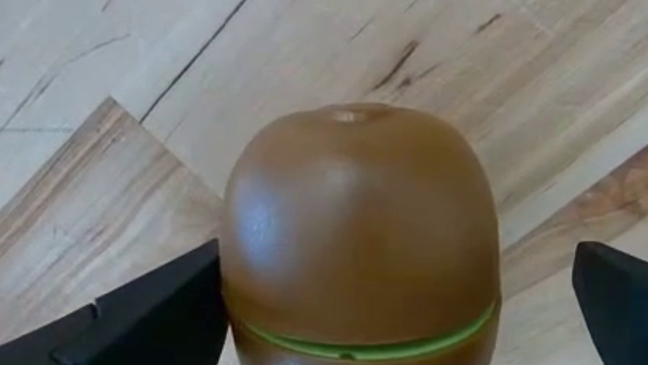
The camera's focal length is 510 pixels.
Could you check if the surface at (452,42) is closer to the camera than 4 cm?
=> No
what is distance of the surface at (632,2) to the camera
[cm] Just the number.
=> 10.1
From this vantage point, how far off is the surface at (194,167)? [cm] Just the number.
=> 11.7
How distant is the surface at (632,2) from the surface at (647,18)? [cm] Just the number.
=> 0.5
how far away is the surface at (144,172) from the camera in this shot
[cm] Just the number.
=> 11.7
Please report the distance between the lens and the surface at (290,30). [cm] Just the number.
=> 10.6
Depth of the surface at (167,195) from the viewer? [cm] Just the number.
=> 11.9
